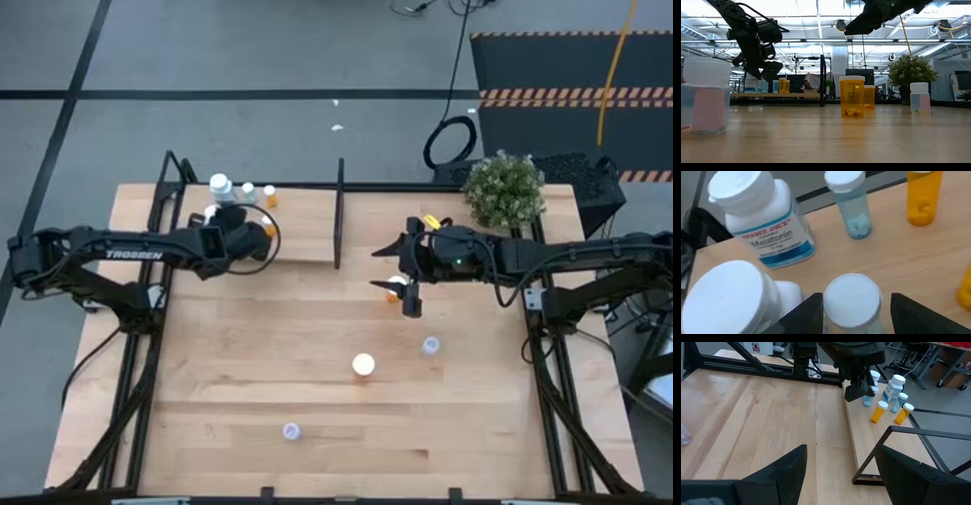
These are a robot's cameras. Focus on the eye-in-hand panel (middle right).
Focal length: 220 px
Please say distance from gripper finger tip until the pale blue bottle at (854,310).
0.5 in

